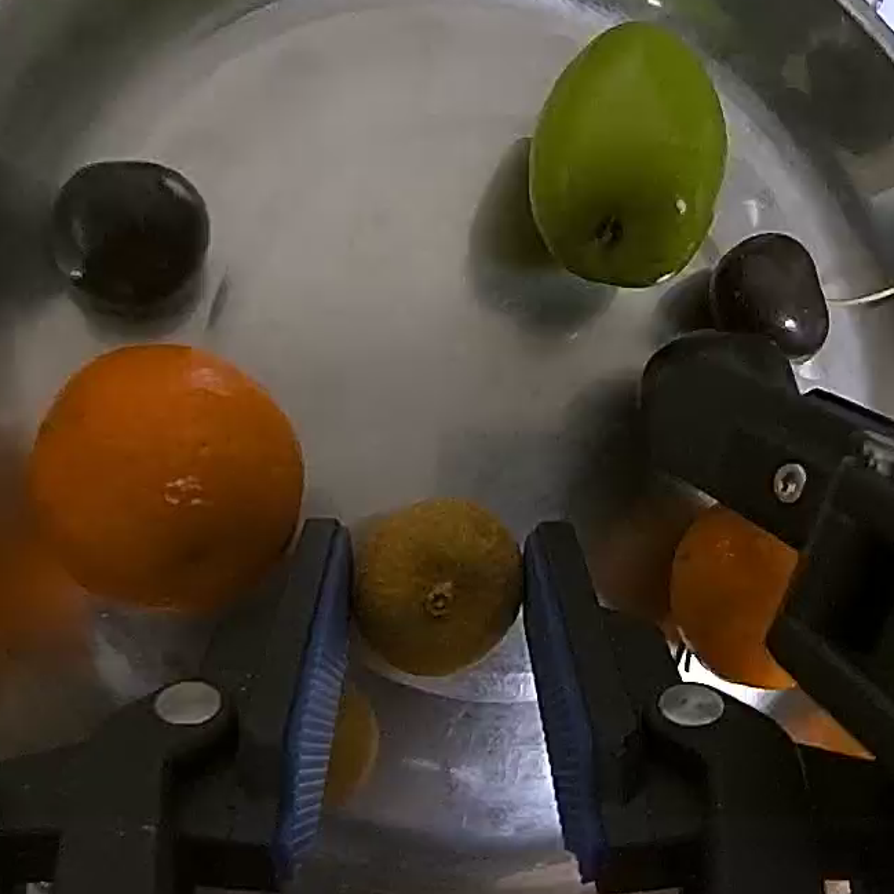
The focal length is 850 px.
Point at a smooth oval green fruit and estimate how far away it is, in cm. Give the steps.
Position in the image: (630, 138)
Edge pixels: (534, 128), (721, 179)
Span in pixels = √((721 − 534)² + (179 − 128)²) = 194 px
Actual span ≈ 3.5 cm
Depth = focal length × actual span / span in pixels = 850 × 3.5 / 194 = 15.3 cm
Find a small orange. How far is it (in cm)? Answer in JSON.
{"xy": [163, 460], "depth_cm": 10.7}
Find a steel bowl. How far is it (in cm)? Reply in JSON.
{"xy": [331, 13], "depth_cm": 16.8}
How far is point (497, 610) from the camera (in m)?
0.116
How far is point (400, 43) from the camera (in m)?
0.171
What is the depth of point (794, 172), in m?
0.186
